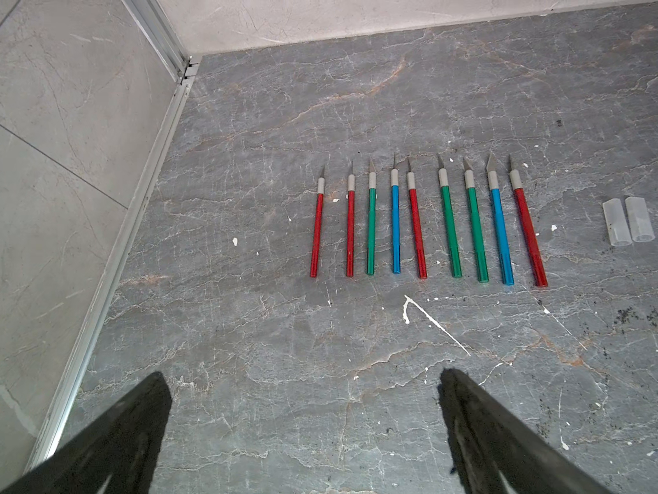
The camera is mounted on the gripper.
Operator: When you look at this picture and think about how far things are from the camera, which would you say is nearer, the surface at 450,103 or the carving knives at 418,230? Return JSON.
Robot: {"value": "carving knives at 418,230"}
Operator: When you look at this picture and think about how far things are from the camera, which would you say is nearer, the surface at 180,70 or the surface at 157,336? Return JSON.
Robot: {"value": "surface at 157,336"}
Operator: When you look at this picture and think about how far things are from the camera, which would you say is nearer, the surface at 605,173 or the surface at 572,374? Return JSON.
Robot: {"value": "surface at 572,374"}
